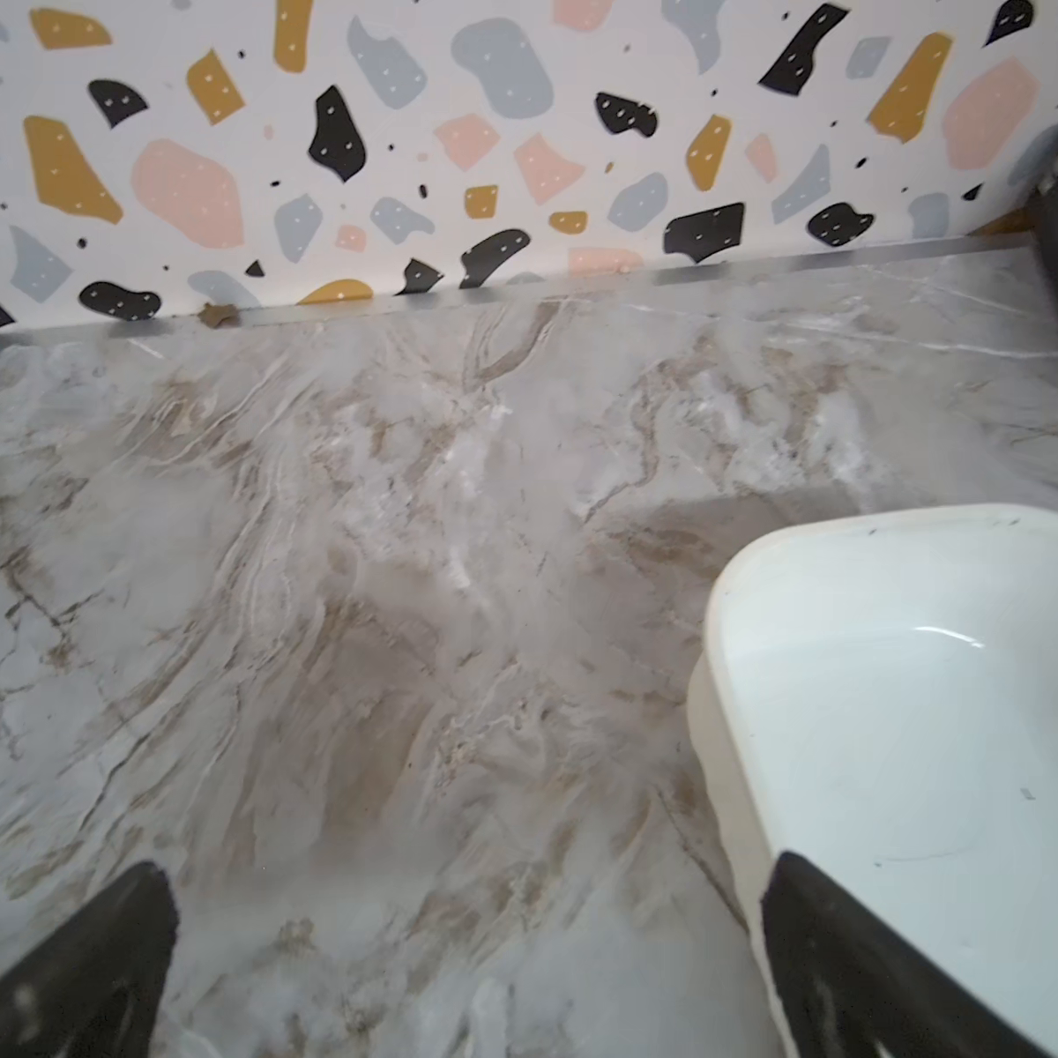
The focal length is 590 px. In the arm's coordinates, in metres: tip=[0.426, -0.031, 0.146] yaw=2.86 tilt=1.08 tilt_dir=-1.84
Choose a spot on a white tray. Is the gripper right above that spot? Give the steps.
White tray: pixel (986, 718)
Spot straight below the gripper: (476, 938)
Gap right in the picture ≈ 0.206 m
Gap up in the picture ≈ 0.069 m
Picture right, in the arm's axes = (cos(yaw), sin(yaw)) = (cos(2.86), sin(2.86)) = (-0.961, 0.278)
Picture up, in the arm's axes = (-sin(yaw), cos(yaw)) = (-0.278, -0.961)
Move = gap right * picture right + gap up * picture up = 0.206 * (-0.961, 0.278) + 0.069 * (-0.278, -0.961) = (-0.217, -0.009) m
New position = tip + move = (0.426, -0.031) + (-0.217, -0.009) = (0.209, -0.040) m
Length of the move = sqrt((-0.217)^2 + (-0.009)^2) = 0.217 m
Lined up (within 0.02 m)? 0.217 >= 0.02, so no
